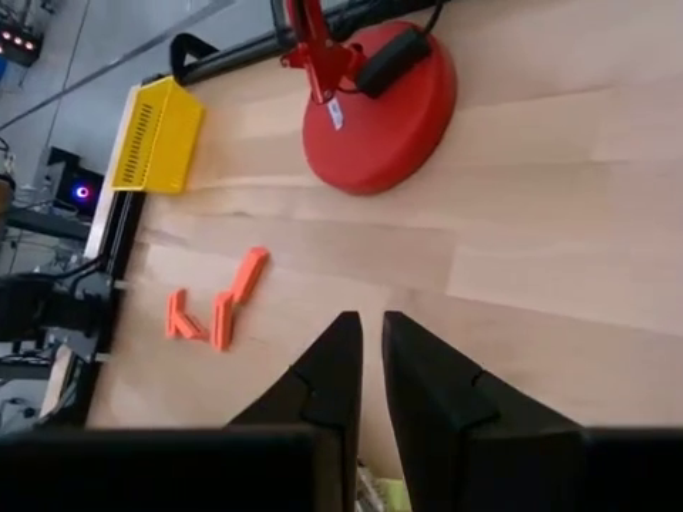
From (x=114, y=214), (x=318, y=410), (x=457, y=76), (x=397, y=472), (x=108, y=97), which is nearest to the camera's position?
(x=318, y=410)

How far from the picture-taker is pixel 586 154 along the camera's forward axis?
284 millimetres

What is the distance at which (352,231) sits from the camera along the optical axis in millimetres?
399

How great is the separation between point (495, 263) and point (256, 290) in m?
0.248

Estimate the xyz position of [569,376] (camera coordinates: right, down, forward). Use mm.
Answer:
(129, 68, 263)

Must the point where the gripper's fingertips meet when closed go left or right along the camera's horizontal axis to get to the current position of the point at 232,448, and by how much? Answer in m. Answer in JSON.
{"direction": "left", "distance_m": 0.016}

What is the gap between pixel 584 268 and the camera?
10.66 inches

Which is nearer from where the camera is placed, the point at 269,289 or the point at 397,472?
the point at 397,472

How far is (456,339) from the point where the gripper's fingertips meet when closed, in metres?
0.218

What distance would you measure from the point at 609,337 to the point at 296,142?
336mm

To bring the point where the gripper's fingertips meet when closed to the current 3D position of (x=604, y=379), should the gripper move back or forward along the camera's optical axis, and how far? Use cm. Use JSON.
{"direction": "forward", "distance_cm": 14.2}

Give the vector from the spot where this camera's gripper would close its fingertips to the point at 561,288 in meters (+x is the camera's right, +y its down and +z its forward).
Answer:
(0.122, 0.001, 0.167)

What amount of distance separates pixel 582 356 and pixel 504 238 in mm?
87

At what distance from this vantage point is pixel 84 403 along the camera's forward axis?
66.1cm

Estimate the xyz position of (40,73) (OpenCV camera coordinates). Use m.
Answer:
(-3.406, -2.066, 5.101)

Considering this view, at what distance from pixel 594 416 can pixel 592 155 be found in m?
0.151

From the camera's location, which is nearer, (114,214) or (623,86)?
(623,86)

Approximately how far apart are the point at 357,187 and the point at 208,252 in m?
0.241

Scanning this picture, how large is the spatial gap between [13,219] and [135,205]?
1450mm

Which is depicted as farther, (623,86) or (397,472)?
(397,472)

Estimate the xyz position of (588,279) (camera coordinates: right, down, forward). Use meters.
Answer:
(0.142, 0.013, 0.268)

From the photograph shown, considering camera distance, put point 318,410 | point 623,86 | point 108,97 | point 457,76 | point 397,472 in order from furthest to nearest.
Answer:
point 108,97
point 457,76
point 397,472
point 623,86
point 318,410

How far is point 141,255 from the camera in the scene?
660 mm

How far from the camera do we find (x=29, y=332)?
0.602 meters

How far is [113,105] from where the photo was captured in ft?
11.144

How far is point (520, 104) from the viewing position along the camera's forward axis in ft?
1.051

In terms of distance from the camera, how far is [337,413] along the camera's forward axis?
0.062m
